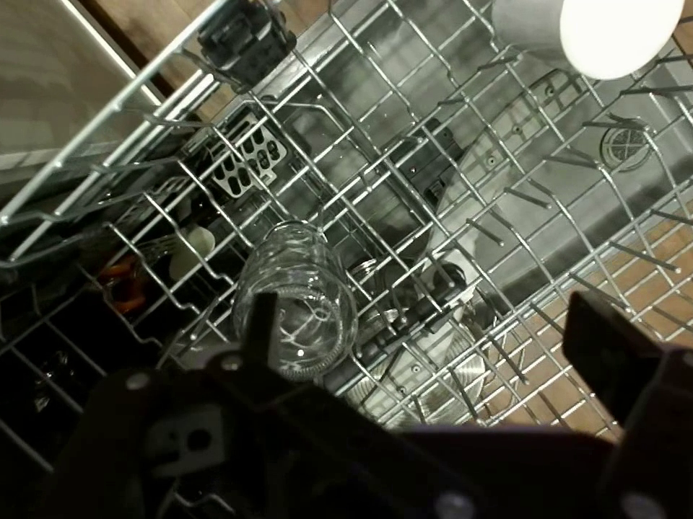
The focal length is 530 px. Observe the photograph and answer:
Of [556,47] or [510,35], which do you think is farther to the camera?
[510,35]

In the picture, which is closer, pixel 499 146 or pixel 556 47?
pixel 556 47

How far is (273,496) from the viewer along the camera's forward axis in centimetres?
9.8

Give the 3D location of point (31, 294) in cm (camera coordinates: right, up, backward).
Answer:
(-24.9, -2.8, -40.9)

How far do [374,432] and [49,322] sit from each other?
1.339 ft

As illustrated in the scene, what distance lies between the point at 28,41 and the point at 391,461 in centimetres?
65.7

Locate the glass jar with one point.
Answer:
(312, 325)

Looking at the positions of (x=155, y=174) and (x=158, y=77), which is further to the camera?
(x=158, y=77)

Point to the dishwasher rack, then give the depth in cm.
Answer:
(79, 141), 24.9 cm

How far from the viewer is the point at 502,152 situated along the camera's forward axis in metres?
0.47

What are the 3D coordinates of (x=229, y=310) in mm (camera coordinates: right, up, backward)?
(-104, -46, -469)

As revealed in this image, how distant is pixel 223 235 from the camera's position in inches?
27.16

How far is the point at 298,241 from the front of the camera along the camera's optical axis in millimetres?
378

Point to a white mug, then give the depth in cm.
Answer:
(619,32), 33.3 cm

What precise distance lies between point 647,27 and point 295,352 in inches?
11.53

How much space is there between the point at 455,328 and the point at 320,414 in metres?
0.43

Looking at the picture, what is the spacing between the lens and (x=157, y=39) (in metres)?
0.98

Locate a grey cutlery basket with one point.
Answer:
[251, 154]

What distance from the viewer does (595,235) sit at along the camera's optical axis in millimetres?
881

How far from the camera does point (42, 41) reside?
60.2 centimetres

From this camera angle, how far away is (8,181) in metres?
0.40
